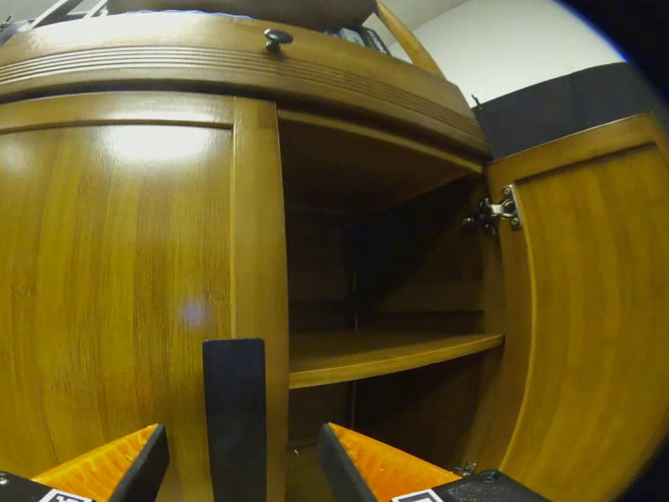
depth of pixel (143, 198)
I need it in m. 0.143 meters
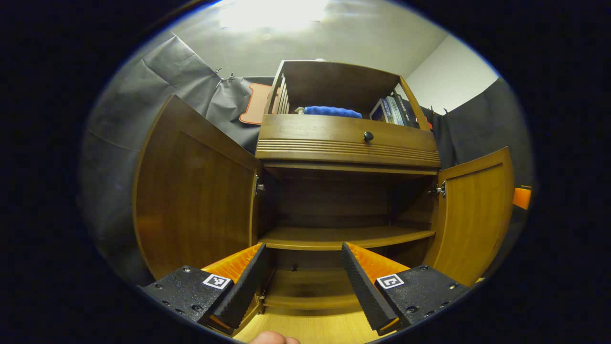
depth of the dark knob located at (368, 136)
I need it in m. 0.333 meters
